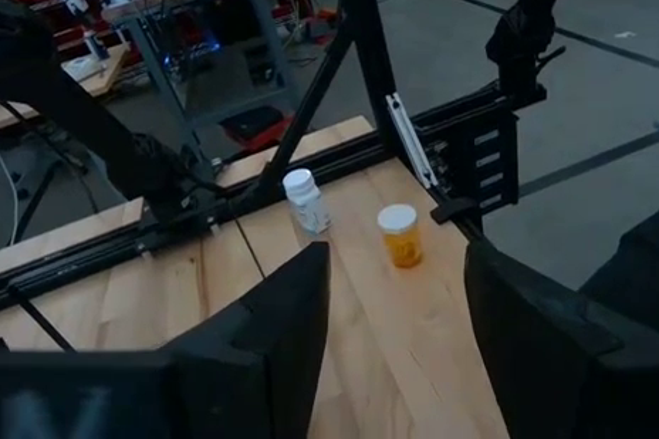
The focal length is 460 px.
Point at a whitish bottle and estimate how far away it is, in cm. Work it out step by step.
Position in the image: (307, 201)
Opposite edges: (291, 171), (322, 232)
Apparent span = √((322 - 291)² + (232 - 171)²) = 68 px
Physical span ≈ 9.4 cm
Depth = focal length · physical span / apparent span = 460 · 9.4 / 68 = 63.6 cm
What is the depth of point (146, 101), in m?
3.944
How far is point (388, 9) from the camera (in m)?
4.485
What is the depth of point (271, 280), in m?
0.083
